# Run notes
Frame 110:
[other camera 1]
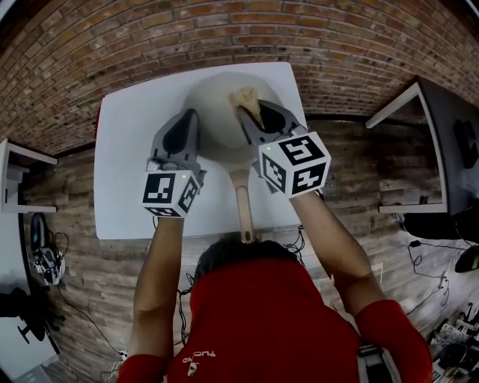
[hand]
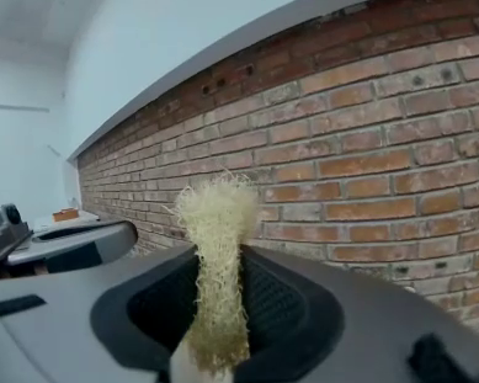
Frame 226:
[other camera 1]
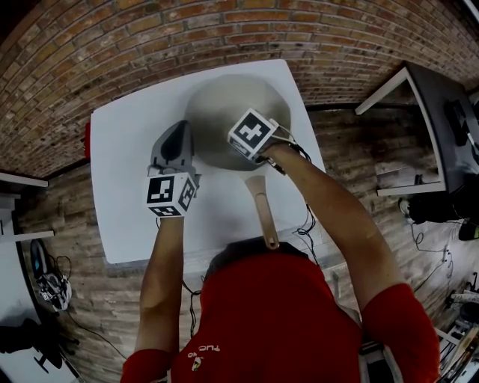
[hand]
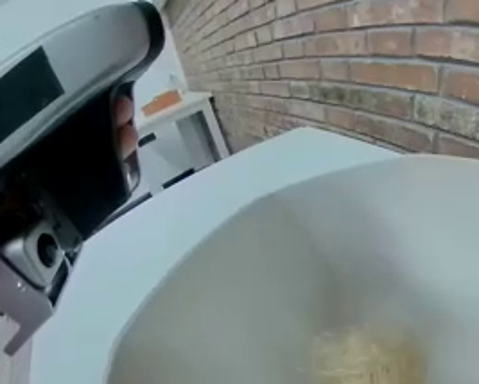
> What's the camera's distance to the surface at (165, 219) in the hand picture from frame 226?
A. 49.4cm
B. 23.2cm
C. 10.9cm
A. 49.4cm
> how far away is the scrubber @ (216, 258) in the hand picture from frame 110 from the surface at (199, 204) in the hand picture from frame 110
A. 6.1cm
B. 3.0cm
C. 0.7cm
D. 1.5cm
B. 3.0cm
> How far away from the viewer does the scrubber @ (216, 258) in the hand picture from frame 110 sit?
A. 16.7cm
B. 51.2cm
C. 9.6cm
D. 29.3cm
C. 9.6cm
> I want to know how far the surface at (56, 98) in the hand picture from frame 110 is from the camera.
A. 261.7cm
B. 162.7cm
B. 162.7cm
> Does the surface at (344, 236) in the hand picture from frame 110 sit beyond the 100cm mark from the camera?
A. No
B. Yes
A. No
